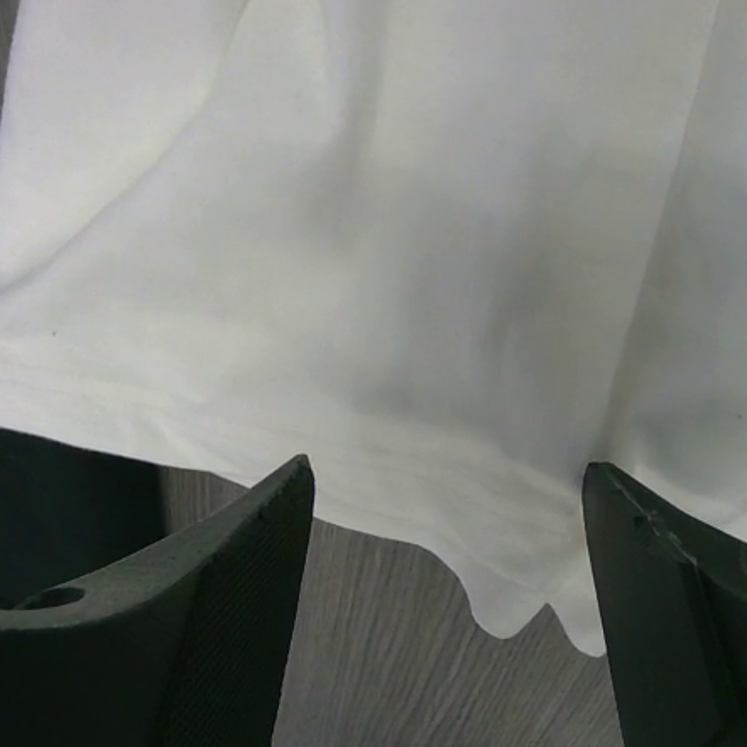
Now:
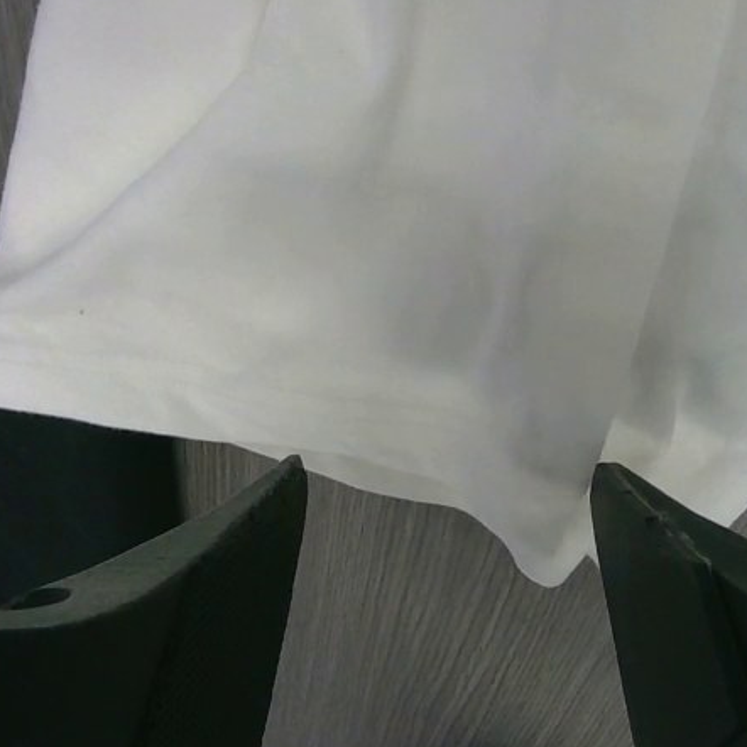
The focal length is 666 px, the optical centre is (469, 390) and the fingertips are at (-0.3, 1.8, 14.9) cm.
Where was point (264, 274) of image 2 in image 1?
[230, 307]
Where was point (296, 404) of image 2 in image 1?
[260, 437]
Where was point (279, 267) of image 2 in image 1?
[245, 301]
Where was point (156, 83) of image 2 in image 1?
[126, 112]
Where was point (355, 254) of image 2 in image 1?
[319, 292]
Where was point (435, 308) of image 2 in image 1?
[397, 350]
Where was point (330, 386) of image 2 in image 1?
[294, 421]
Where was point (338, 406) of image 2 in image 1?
[300, 442]
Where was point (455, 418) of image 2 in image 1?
[424, 456]
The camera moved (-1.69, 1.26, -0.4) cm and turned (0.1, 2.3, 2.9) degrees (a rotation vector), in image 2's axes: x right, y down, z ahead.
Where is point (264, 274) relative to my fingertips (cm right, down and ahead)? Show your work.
Match in image 1: (230, 307)
Lens distortion: small
Corrected for the turn = (230, 307) rotated by (-0.1, -2.3, -2.9) degrees = (195, 320)
Disparity in x = 195 - 264 = -69 px
Pixels from centre = 195 - 469 = -274 px
Depth = (focal length × move right - pixels from centre × move ahead) / disparity = (666 × (-1.69) - (-274) × (-0.4)) / (-69) = (-1125.54 - 109.6) / (-69) = -1235.14 / (-69) = 17.9 cm
Right of the camera = (x - centre x) × depth / focal length = (264 - 469) × 17.9 / 666 = -5.5 cm
Down from the camera = (y - centre y) × depth / focal length = (274 - 390) × 17.9 / 666 = -3.1 cm
Offset = (right, down, depth) - fingertips = (-5.5, -3.1, 17.9) - (-0.3, 1.8, 14.9) = (-5.2, -4.9, 3.0) cm
Would the fingertips close on that exact spot? no
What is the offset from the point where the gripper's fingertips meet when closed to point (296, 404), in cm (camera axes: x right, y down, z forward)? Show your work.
Match in image 1: (260, 437)
Lens distortion: small
Corrected for the turn = (260, 437) rotated by (-0.1, -2.3, -2.9) degrees = (233, 450)
Disparity in x = 233 - 296 = -63 px
Pixels from centre = 233 - 469 = -236 px
Depth = (focal length × move right - pixels from centre × move ahead) / disparity = (666 × (-1.69) - (-236) × (-0.4)) / (-63) = (-1125.54 - 94.4) / (-63) = -1219.94 / (-63) = 19.4 cm
Right of the camera = (x - centre x) × depth / focal length = (296 - 469) × 19.4 / 666 = -5.0 cm
Down from the camera = (y - centre y) × depth / focal length = (404 - 390) × 19.4 / 666 = 0.4 cm
Offset = (right, down, depth) - fingertips = (-5.0, 0.4, 19.4) - (-0.3, 1.8, 14.9) = (-4.7, -1.4, 4.5) cm
Would the fingertips close on that exact spot? no
